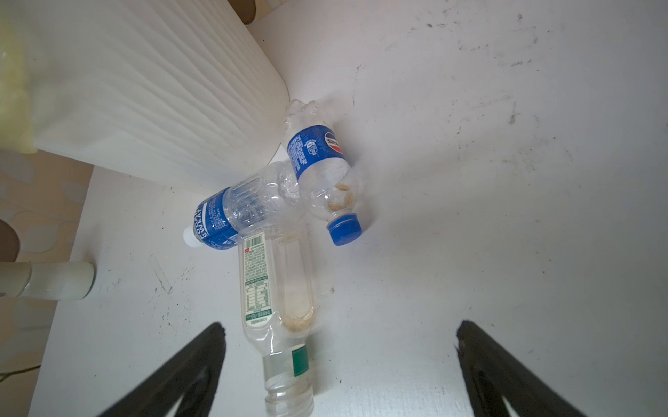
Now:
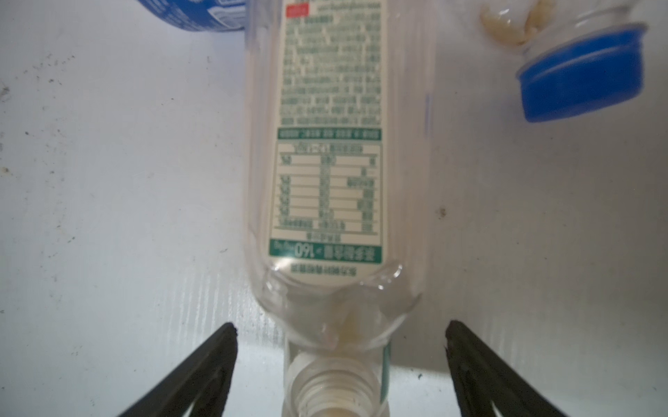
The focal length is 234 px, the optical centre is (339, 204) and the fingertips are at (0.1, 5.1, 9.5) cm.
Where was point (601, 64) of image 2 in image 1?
[345, 224]
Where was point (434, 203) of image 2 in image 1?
[327, 286]
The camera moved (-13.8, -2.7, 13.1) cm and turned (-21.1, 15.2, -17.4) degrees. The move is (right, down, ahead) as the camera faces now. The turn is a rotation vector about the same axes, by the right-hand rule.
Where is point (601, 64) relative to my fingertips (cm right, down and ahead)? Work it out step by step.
Same point in image 1: (345, 224)
Lens distortion: small
With the camera's turn undone = (345, 224) rotated by (21.1, -15.2, 17.4) degrees = (288, 127)
Parallax in x = 288 - 601 = -313 px
Pixels from centre = 288 - 339 = -51 px
Depth = (focal length * move right - pixels from centre * move ahead) / parallax = (234 * (-13.8) - (-51) * 13.1) / (-313) = (-3229.2 - (-668.1)) / (-313) = -2561.1 / (-313) = 8.2 cm
Right of the camera ~ 9.2 cm
Down from the camera ~ -4.6 cm
From the fingertips = (right, down, depth) - fingertips = (9.2, -4.6, 8.2) - (0.1, 5.1, 9.5) = (9.1, -9.7, -1.3) cm
Is that point where the fingertips would close? no
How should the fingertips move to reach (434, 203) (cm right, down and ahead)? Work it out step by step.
Same point in image 1: (327, 286)
Lens distortion: small
With the camera's turn undone = (327, 286) rotated by (21.1, -15.2, 17.4) degrees = (253, 183)
Parallax in x = 253 - 434 = -181 px
Pixels from centre = 253 - 339 = -86 px
Depth = (focal length * move right - pixels from centre * move ahead) / parallax = (234 * (-13.8) - (-86) * 13.1) / (-181) = (-3229.2 - (-1126.6)) / (-181) = -2102.6 / (-181) = 11.6 cm
Right of the camera = (x - centre x) * depth / focal length = (434 - 339) * 11.6 / 234 = 4.7 cm
Down from the camera = (y - centre y) * depth / focal length = (203 - 204) * 11.6 / 234 = 0.0 cm
From the fingertips = (right, down, depth) - fingertips = (4.7, 0.0, 11.6) - (0.1, 5.1, 9.5) = (4.6, -5.1, 2.1) cm
Is that point where the fingertips would close? no
